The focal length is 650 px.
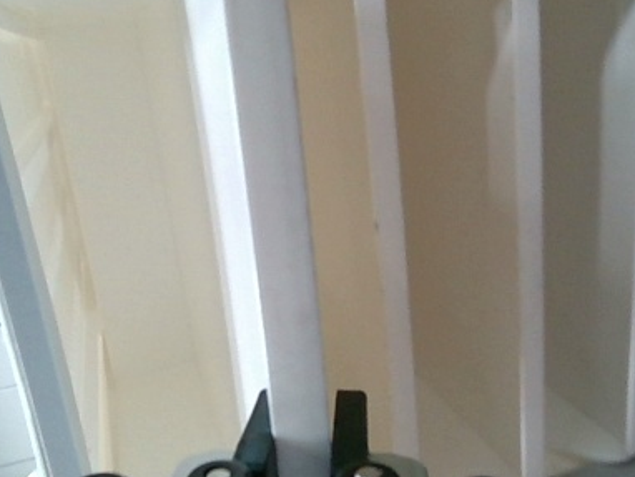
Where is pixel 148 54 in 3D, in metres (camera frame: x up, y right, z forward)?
(0.094, -0.086, 0.329)

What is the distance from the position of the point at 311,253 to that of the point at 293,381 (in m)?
0.03

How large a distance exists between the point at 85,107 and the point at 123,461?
18.6 cm

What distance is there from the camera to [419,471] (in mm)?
137

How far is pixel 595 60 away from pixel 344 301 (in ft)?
0.55

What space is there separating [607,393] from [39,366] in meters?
0.28

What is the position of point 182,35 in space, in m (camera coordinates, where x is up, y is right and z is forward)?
(0.096, -0.064, 0.303)

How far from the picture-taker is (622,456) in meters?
0.34

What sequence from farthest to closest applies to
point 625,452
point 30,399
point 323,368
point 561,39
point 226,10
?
point 625,452 → point 561,39 → point 30,399 → point 323,368 → point 226,10

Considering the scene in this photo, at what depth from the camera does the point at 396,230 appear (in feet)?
0.83

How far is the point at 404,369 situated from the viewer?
0.895 feet

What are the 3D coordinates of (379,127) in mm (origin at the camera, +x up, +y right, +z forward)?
(42, 23, 238)

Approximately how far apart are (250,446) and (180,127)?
0.23 meters

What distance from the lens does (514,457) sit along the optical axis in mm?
322

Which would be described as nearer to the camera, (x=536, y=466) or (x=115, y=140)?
(x=536, y=466)

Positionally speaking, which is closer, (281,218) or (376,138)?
(281,218)

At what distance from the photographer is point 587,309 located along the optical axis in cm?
34.3

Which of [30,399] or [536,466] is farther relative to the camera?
[536,466]

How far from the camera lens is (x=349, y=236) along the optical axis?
27.4 centimetres

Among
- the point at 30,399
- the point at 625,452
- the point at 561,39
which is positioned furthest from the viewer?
the point at 625,452

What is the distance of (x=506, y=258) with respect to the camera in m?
0.29

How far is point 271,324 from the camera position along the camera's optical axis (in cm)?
13.1

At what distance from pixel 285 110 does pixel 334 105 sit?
0.464 feet
